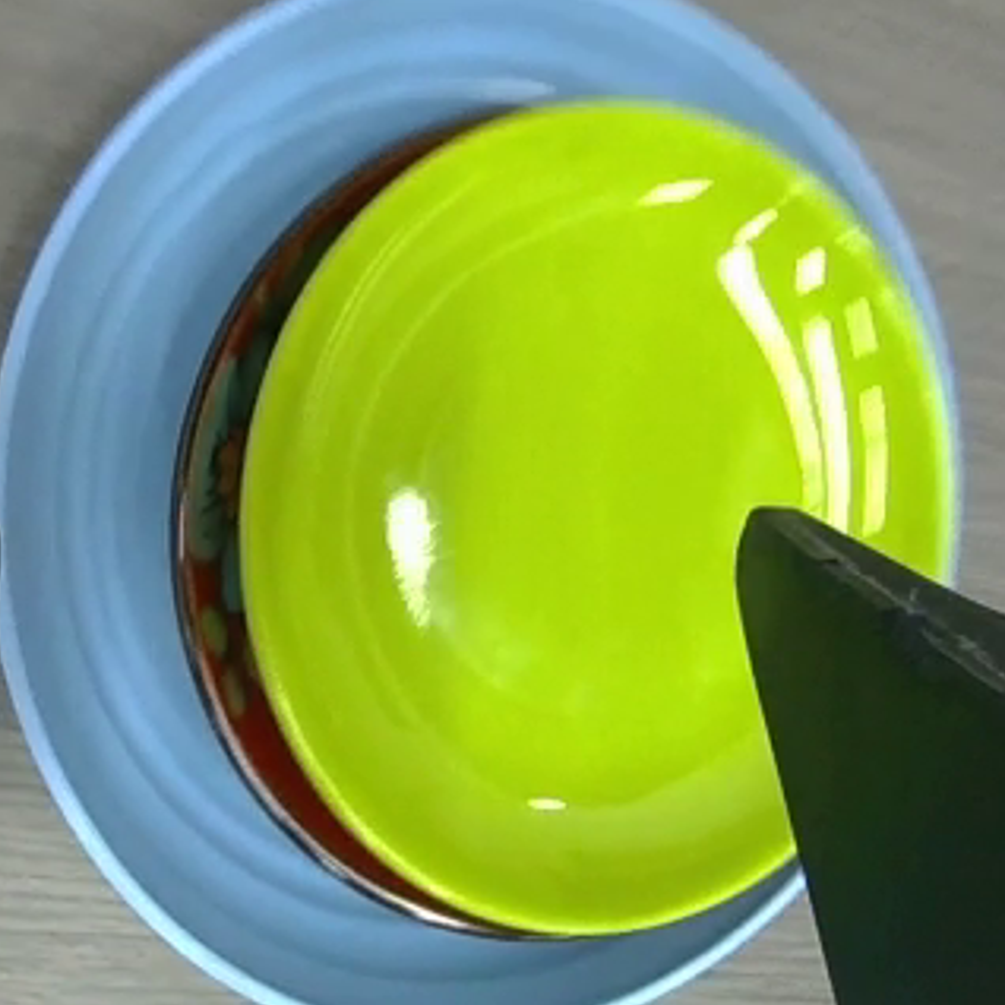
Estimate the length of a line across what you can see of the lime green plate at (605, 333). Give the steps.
Actual size ≈ 14.2 cm
Edge pixels: (390, 863), (772, 154)
Size in pixels = sqrt((772 - 390)^2 + (863 - 154)^2) = 805 px
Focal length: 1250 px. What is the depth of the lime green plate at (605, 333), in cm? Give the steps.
Distance = focal length * actual size / size in pixels = 1250 * 14.2 / 805 = 22.0 cm
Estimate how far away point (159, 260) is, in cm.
21.8
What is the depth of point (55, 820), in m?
0.223
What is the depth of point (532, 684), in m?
0.227
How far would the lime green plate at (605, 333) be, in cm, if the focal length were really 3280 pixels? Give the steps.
Distance = focal length * actual size / size in pixels = 3280 * 14.2 / 805 = 57.9 cm
